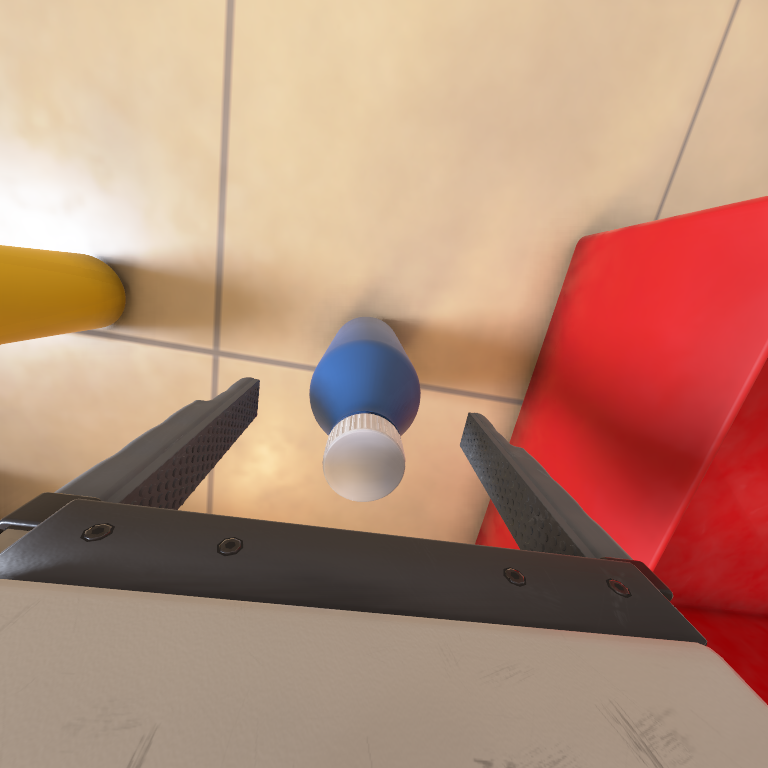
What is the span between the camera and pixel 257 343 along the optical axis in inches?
13.71

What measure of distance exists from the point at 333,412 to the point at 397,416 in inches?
1.24

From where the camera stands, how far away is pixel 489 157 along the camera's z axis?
30.9 cm

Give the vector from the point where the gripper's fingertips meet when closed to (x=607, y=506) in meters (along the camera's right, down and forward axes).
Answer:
(0.173, 0.069, 0.031)

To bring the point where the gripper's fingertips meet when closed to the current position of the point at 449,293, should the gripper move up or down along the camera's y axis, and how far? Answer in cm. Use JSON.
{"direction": "up", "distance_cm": 11.2}

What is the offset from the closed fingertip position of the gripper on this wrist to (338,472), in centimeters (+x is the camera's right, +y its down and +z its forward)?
(-0.5, 1.5, -8.1)

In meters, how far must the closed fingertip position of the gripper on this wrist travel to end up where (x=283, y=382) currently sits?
0.184

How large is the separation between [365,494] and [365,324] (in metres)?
0.172

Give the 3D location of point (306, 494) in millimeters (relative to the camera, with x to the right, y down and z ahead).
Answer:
(-94, 135, 404)

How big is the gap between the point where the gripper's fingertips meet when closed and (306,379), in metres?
0.173

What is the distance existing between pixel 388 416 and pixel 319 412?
4.6 cm

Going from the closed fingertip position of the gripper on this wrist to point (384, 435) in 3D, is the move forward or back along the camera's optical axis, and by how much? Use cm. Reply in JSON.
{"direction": "back", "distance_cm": 8.4}

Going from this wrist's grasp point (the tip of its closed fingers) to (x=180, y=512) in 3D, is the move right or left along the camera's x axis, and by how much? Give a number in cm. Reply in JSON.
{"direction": "left", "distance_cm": 3.1}

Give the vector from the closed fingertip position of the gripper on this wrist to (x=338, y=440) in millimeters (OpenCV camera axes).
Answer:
(-5, 2, -85)

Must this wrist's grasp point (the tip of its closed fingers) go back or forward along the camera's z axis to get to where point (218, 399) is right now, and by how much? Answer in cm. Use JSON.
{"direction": "back", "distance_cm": 5.1}

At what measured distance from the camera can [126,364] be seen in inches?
13.71

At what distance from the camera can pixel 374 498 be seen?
13.0 centimetres

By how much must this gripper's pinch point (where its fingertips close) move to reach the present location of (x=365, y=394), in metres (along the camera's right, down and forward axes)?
(0.003, -0.014, -0.048)

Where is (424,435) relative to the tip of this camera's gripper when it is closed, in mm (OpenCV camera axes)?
(60, 42, 181)

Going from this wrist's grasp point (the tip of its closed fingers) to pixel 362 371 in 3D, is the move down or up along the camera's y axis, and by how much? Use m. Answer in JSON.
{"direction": "up", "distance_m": 0.025}
